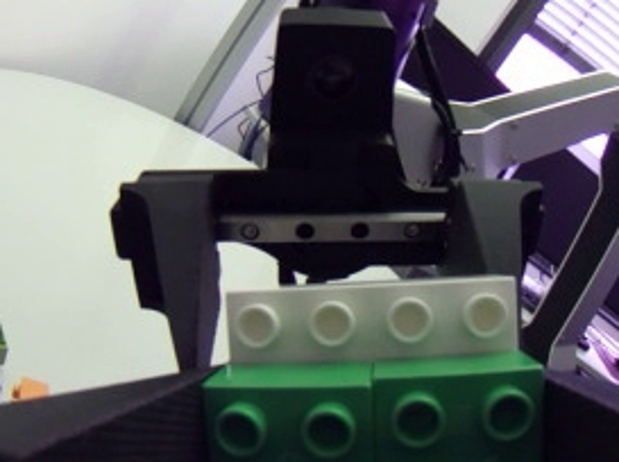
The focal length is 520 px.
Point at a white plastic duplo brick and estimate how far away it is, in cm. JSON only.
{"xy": [436, 315], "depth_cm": 11.3}
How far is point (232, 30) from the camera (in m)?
0.997
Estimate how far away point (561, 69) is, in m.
2.361
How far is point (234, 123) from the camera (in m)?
1.628
